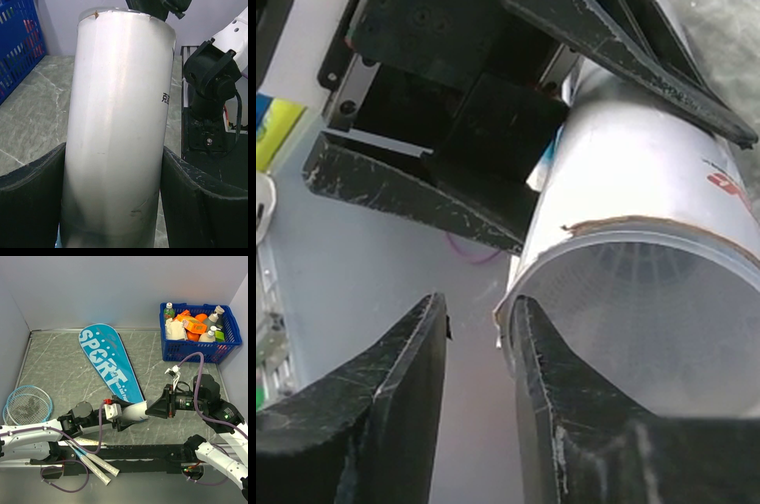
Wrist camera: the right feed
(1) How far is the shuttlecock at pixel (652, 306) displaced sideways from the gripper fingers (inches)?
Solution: Right by 1.8 inches.
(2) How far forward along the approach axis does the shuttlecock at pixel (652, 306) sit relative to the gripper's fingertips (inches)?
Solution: 0.4 inches.
